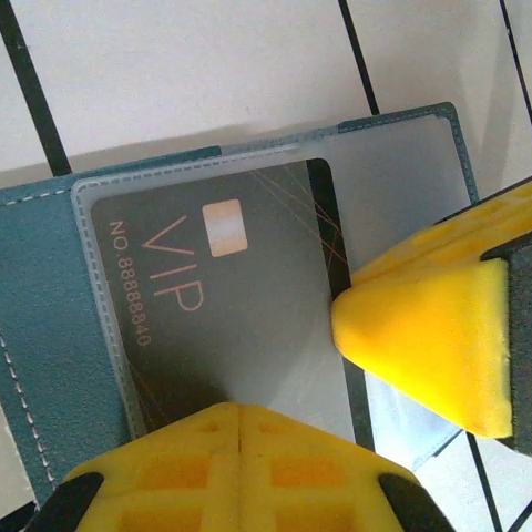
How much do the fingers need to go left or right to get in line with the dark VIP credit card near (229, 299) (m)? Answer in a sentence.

The lateral shift required before the jaws line up with the dark VIP credit card near (229, 299) is 0.001 metres left.

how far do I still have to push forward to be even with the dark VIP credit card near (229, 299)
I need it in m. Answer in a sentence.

In the gripper's forward direction, the gap from the tips to the dark VIP credit card near (229, 299) measures 0.013 metres.

